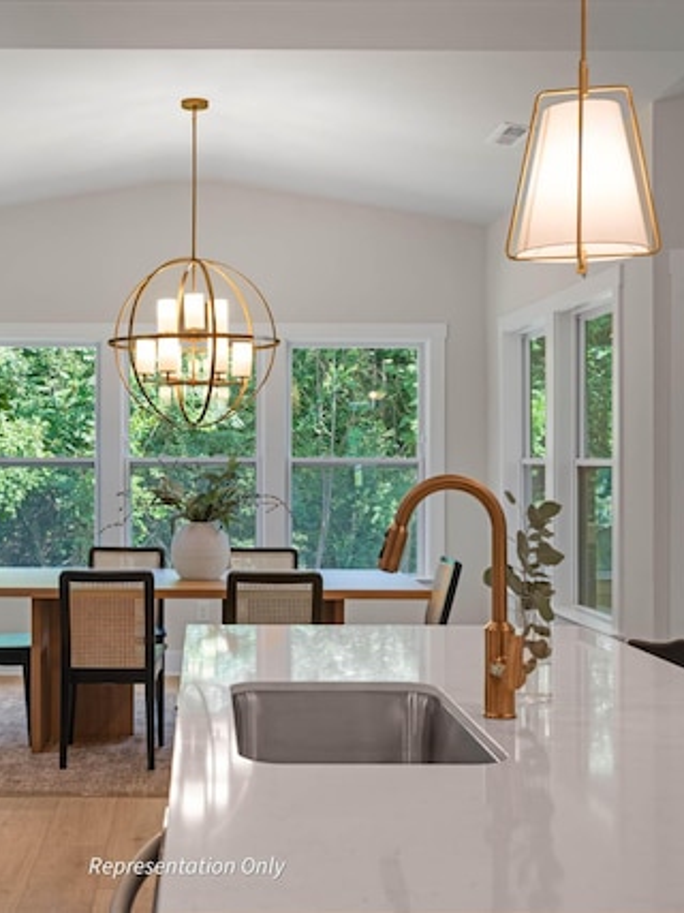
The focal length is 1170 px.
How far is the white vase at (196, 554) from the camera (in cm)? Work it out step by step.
Endpoints: (170, 551), (229, 551)
Actual size: about 28.1 cm
Size in pixels = 229 - 170 = 59 px
Distance from the camera = focal length * actual size / size in pixels = 1170 * 28.1 / 59 = 557.2 cm
